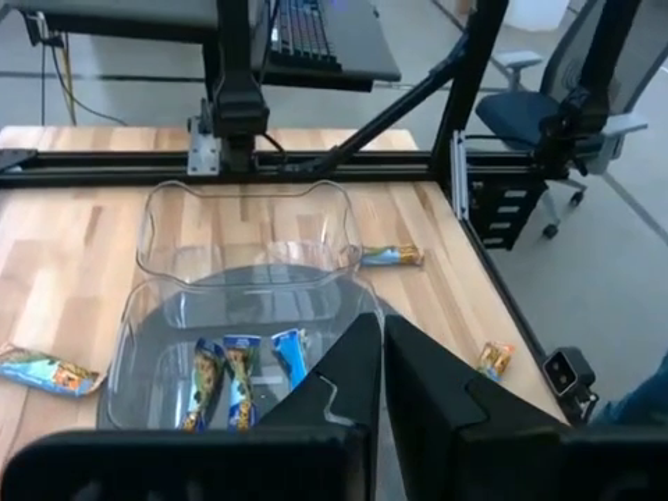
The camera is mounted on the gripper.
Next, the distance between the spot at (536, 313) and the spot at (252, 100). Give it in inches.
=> 57.2 inches
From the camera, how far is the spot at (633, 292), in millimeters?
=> 1852 millimeters
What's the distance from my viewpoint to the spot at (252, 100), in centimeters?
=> 66.9 centimeters
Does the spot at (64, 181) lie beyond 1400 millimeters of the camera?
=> No
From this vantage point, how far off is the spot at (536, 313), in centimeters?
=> 171.3 centimeters
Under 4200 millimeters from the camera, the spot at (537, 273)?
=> Yes
